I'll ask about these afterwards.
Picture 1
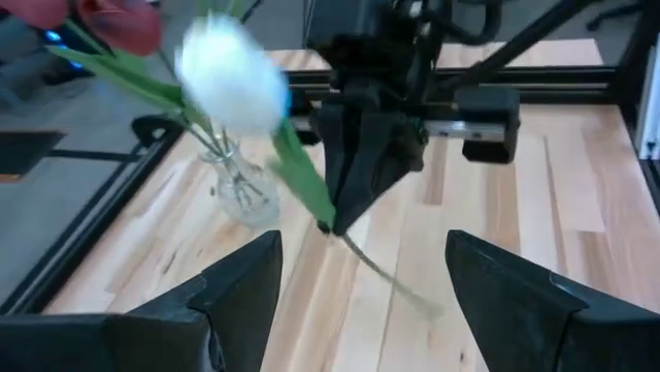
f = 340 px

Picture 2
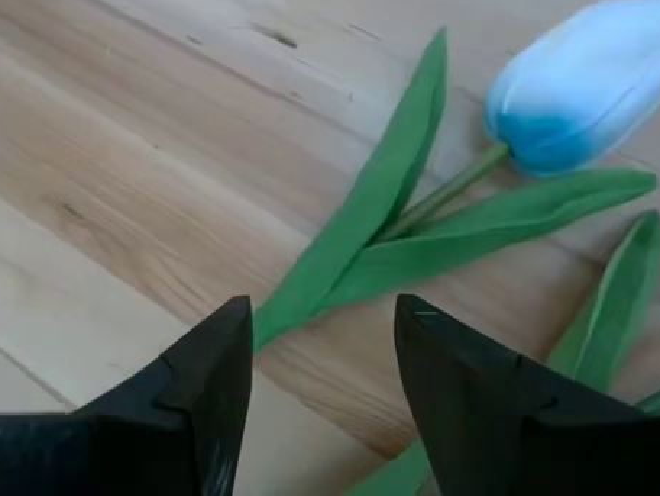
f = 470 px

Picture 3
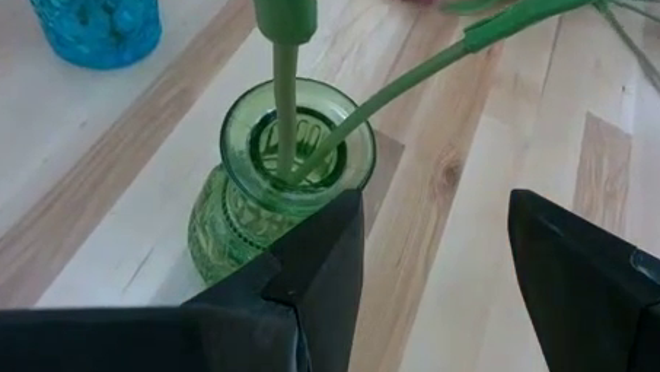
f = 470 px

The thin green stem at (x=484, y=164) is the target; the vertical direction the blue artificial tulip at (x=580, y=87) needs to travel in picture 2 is down.
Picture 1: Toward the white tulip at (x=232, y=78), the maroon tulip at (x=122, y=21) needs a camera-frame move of 3.6 inches right, 2.5 inches down and 3.1 inches back.
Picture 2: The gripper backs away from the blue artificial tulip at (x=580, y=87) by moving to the left.
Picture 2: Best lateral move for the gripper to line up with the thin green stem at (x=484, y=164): right.
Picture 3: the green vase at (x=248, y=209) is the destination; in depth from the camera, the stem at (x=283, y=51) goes farther
